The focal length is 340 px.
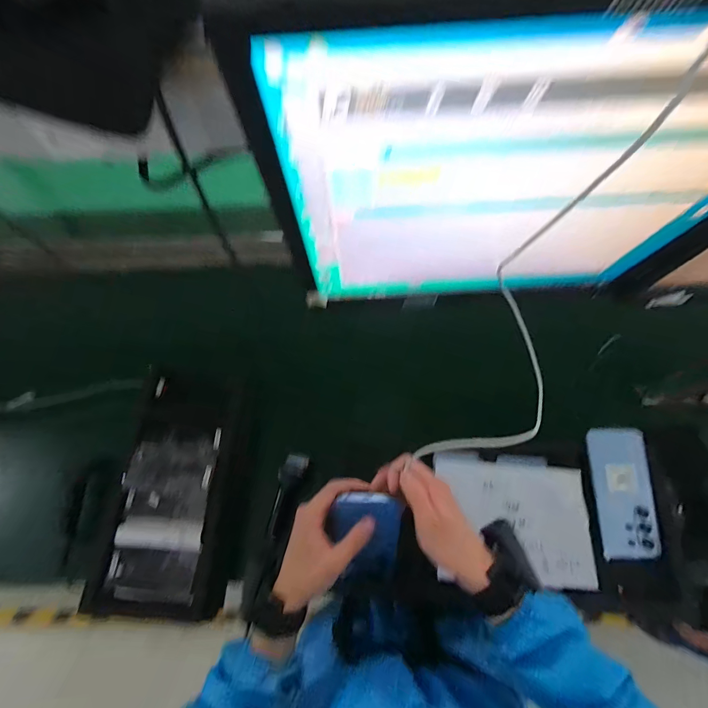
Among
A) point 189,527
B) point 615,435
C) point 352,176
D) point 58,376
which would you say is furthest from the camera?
point 58,376

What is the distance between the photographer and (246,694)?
12.55 inches

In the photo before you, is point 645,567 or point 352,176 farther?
point 645,567

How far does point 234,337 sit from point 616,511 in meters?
0.783

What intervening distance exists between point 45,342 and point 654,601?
6.476 feet

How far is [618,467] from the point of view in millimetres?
499

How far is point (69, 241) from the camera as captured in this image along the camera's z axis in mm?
1030

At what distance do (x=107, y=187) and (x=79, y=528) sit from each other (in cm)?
97.8

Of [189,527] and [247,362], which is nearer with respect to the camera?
[189,527]

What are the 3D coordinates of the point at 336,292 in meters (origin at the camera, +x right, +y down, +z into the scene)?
(-0.021, -0.071, 0.398)

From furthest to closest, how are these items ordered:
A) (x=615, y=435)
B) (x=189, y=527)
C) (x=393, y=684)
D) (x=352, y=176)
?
(x=189, y=527) > (x=615, y=435) > (x=393, y=684) > (x=352, y=176)

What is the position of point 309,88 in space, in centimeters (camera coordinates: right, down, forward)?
(-2.3, -13.4, 17.4)

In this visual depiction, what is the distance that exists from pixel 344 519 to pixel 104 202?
4.120ft

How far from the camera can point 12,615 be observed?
4.157 feet

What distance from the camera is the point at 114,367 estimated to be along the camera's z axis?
1.172 meters

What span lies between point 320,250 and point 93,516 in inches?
31.14

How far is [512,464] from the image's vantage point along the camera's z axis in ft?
1.722

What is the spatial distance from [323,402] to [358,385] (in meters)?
0.091

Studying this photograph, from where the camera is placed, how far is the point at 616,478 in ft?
1.632

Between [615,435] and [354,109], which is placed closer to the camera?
[354,109]

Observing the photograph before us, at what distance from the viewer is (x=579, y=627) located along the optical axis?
0.970 feet

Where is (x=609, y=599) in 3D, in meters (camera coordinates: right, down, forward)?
(0.330, 0.316, 0.443)

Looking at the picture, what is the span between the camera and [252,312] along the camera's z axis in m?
0.807
